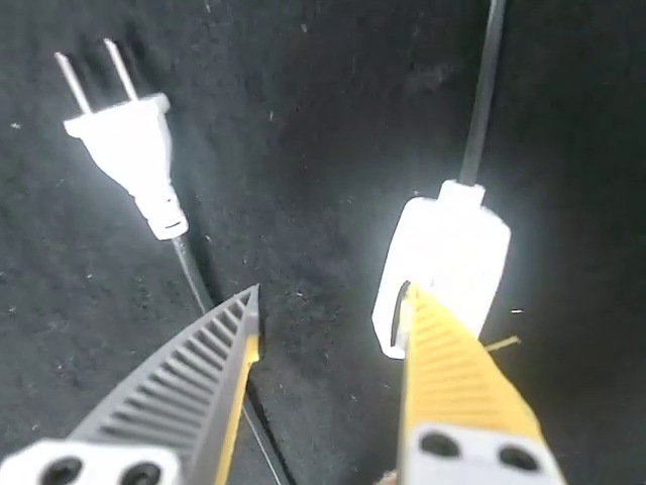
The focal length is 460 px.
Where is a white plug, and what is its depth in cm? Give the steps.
Pixel: (126, 135)
Opposite edges: (96, 163), (168, 102)
Size in the image = √((168 − 96)² + (163 − 102)²) = 94 px
Actual size ≈ 2.5 cm
Distance = focal length × actual size / size in the image = 460 × 2.5 / 94 = 12.2 cm
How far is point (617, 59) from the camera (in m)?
0.128
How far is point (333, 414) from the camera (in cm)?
18.4
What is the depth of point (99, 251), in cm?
14.3
